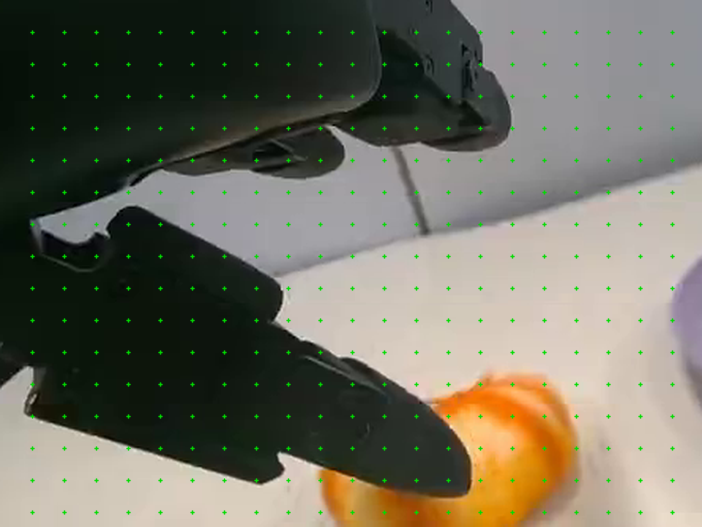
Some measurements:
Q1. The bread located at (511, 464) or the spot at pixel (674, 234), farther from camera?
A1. spot at pixel (674, 234)

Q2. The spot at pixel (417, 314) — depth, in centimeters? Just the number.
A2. 43.5

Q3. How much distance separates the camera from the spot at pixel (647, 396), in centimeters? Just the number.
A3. 27.4

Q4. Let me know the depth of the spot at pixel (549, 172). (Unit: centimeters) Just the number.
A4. 48.5

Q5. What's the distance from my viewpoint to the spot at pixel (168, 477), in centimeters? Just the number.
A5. 37.2

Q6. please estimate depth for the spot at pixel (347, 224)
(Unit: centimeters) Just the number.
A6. 56.6

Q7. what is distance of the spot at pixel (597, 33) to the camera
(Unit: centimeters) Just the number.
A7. 44.0

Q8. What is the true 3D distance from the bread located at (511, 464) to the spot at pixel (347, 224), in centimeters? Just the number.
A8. 36.1

